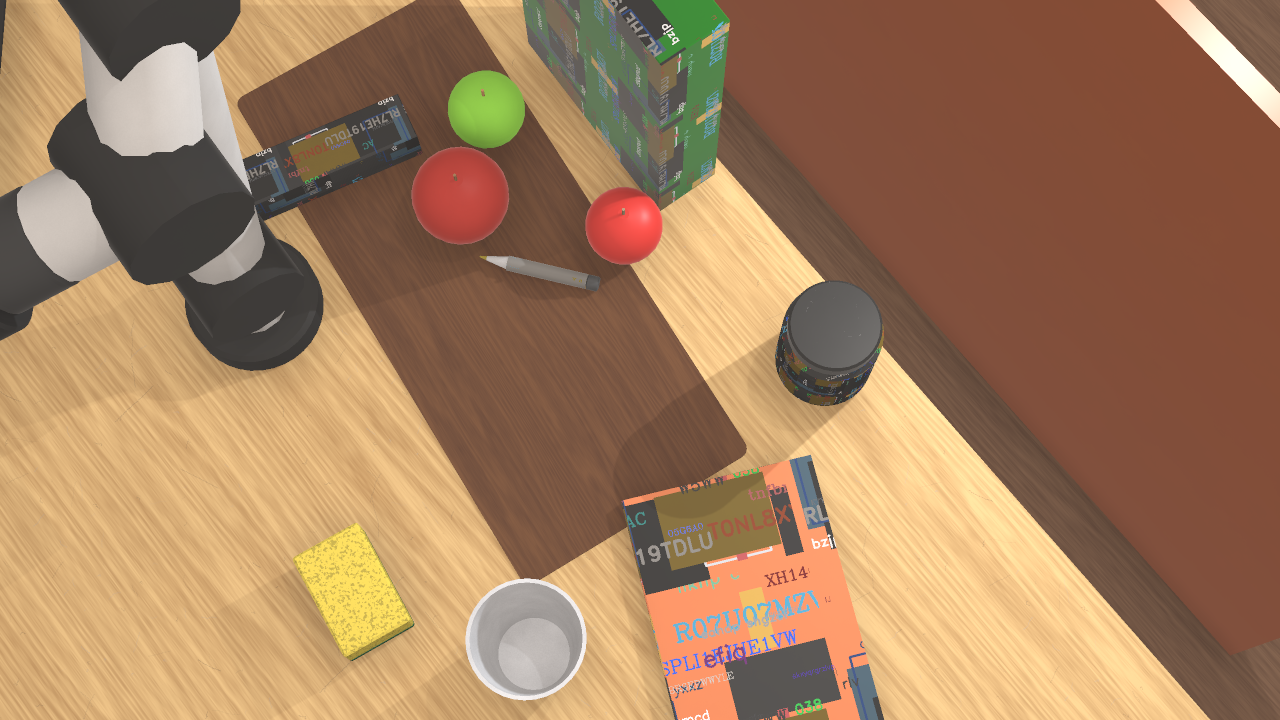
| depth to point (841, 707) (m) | 1.42 |
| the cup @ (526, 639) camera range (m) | 1.44 |
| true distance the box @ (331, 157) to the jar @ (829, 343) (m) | 0.44 |
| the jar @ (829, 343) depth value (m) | 1.40 |
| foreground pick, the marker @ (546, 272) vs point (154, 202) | point (154, 202) |
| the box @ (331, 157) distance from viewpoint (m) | 1.51 |
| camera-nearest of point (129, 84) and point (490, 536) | point (129, 84) |
